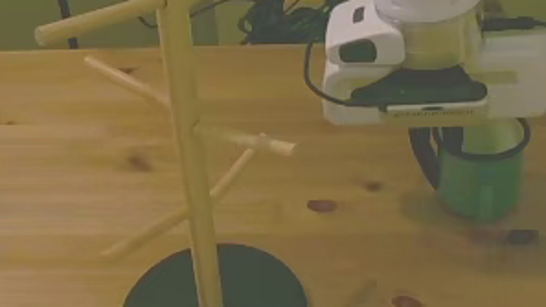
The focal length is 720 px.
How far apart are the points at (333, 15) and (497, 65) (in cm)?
14.3
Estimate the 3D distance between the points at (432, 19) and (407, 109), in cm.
11.6
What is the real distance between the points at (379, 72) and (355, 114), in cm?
5.3
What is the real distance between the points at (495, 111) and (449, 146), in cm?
6.2
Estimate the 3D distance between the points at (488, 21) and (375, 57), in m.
0.097
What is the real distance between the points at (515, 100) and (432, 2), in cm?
13.6
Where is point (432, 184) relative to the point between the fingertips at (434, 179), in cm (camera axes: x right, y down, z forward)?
-0.4, 0.4, -1.0
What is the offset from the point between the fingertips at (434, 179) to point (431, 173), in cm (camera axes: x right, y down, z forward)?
-0.8, -0.8, -2.0
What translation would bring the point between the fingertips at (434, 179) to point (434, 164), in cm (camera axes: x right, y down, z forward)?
-0.6, -1.7, -2.8
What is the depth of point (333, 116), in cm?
65.6
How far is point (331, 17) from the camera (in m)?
0.624
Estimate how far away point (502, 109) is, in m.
0.626
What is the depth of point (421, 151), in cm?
68.0
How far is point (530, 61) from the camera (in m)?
0.590
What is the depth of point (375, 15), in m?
0.583
